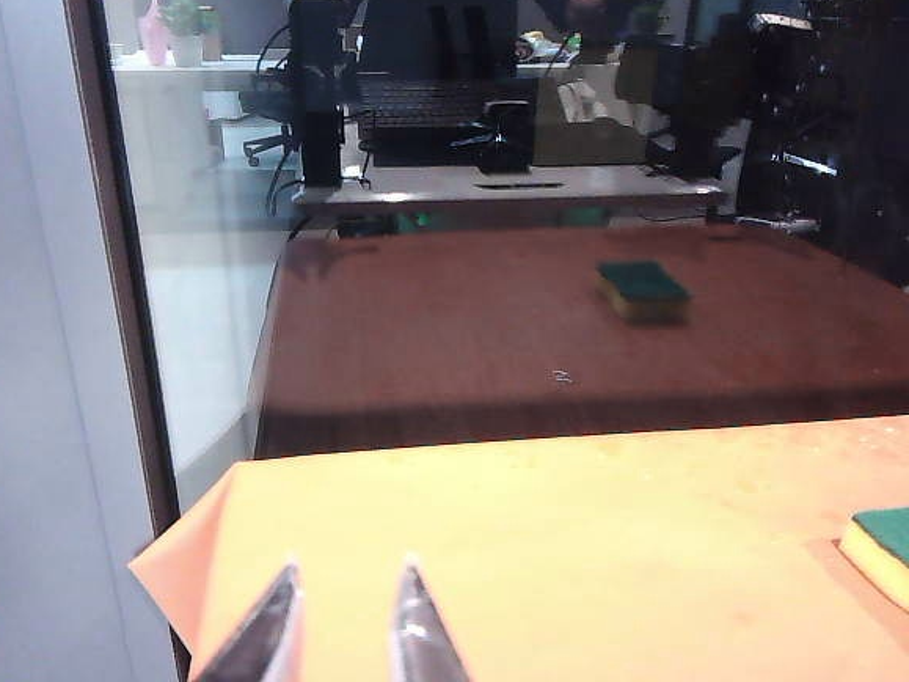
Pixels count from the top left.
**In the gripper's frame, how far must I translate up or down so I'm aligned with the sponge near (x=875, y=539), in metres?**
down: 0.221 m

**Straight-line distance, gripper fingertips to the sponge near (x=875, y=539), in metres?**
0.402 m

